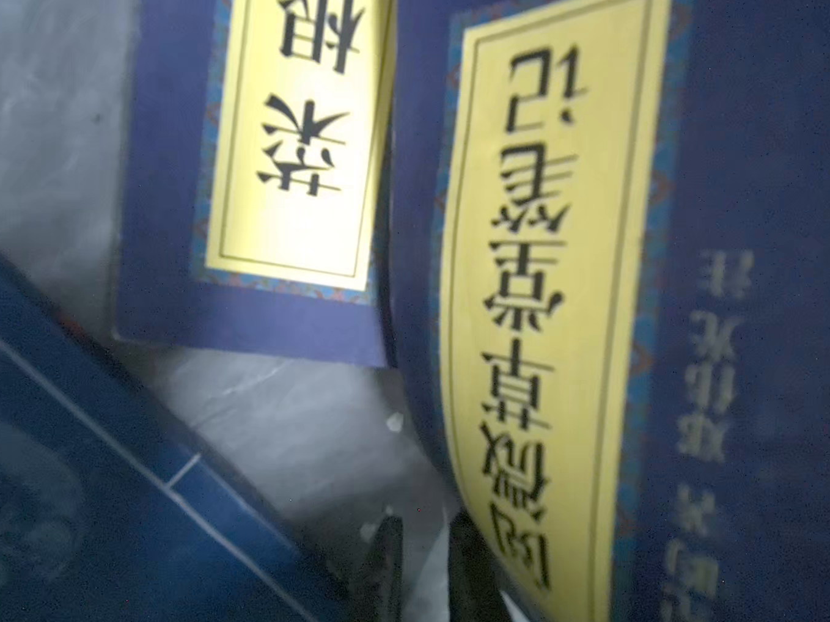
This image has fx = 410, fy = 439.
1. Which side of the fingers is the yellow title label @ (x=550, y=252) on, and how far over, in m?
0.015 m right
